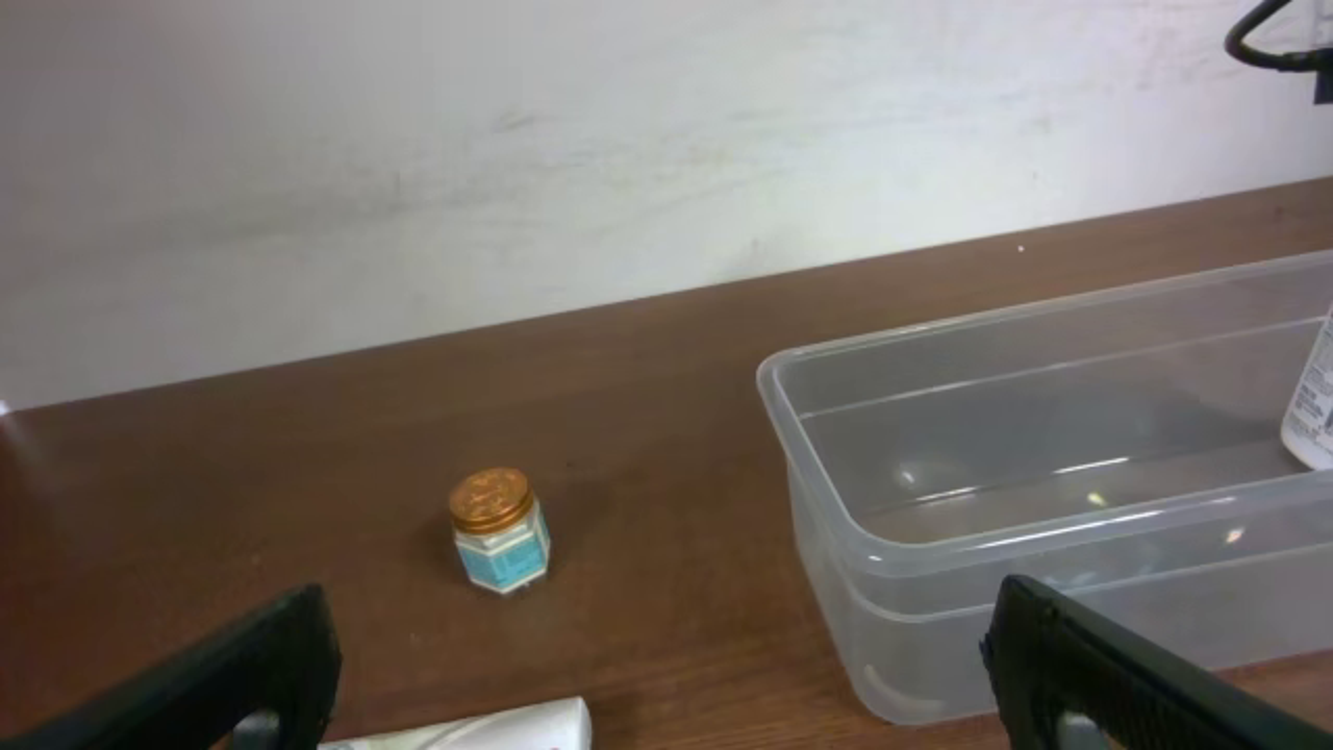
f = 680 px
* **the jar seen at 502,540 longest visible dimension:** 6.0cm
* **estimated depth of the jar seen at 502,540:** 31.5cm
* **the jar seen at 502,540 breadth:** 4.2cm
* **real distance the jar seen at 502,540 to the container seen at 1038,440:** 26.8cm
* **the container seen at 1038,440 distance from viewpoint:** 33.8cm
